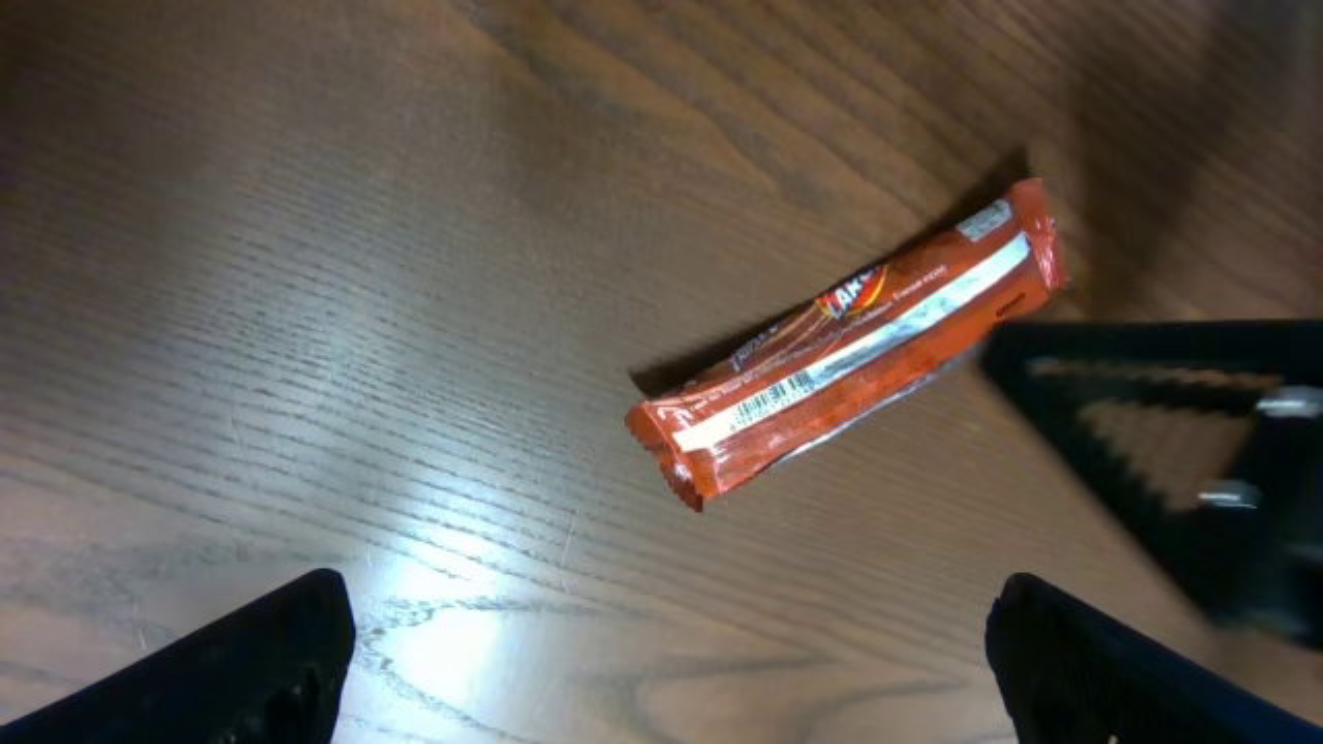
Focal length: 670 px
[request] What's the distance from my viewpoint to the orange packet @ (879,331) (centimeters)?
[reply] Around 24.5 centimeters.
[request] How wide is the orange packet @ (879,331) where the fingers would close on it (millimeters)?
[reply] Around 46 millimeters.
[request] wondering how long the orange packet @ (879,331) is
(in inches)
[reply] Around 6.8 inches.
